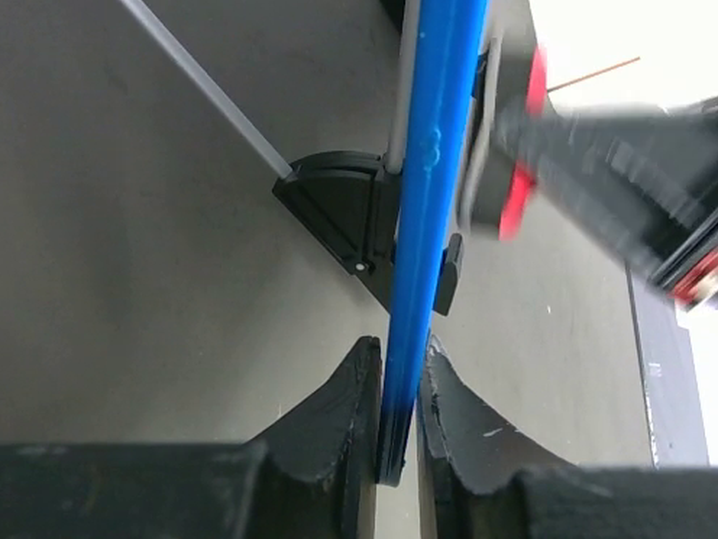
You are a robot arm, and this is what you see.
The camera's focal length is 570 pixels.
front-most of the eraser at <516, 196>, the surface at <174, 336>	surface at <174, 336>
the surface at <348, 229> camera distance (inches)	8
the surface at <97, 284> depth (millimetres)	140
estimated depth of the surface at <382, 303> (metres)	0.22
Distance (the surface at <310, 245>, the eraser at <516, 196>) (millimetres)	88
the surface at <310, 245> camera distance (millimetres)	203
